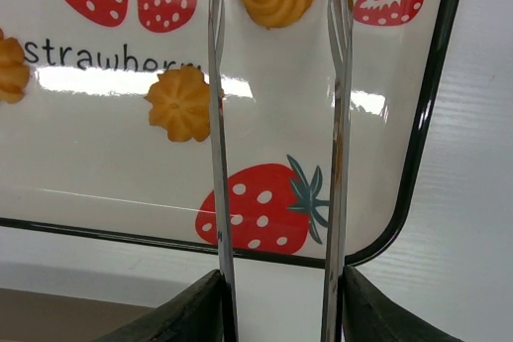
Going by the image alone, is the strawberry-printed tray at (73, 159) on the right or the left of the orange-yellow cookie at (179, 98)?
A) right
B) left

B) left

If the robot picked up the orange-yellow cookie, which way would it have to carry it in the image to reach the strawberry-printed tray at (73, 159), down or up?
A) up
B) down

B) down

